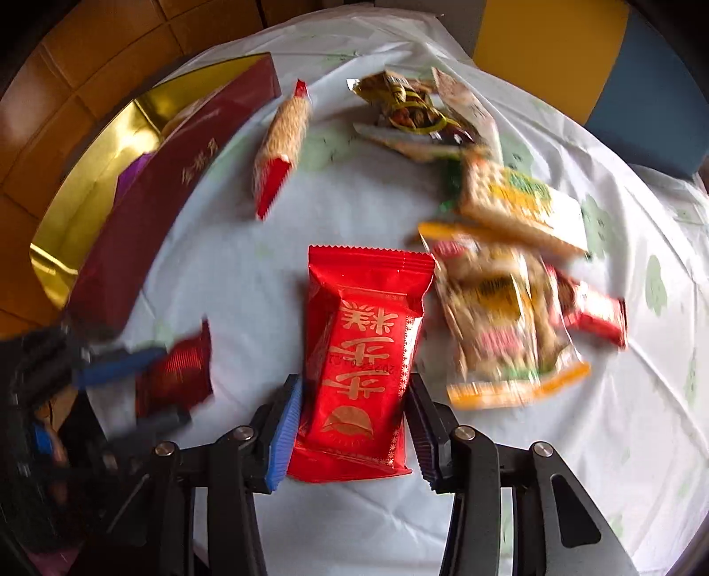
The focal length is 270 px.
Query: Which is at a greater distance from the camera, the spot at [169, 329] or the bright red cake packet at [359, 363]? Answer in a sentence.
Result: From the camera's viewpoint, the farther of the spot at [169, 329] and the bright red cake packet at [359, 363] is the spot at [169, 329].
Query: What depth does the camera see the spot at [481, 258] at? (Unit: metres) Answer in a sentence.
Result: Relative to the camera, the spot at [481, 258] sits at a depth of 0.125 metres.
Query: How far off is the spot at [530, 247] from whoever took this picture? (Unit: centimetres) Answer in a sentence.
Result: The spot at [530, 247] appears at a camera distance of 13.1 centimetres.
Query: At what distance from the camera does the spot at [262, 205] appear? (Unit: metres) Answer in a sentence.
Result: The distance between the lens and the spot at [262, 205] is 0.144 metres.
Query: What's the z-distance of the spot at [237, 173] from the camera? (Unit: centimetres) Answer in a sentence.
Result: The camera sees the spot at [237, 173] at a depth of 17.1 centimetres.
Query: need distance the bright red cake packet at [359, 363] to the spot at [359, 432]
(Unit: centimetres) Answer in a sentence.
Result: In the real scene, the bright red cake packet at [359, 363] and the spot at [359, 432] are separated by 2.8 centimetres, point to point.
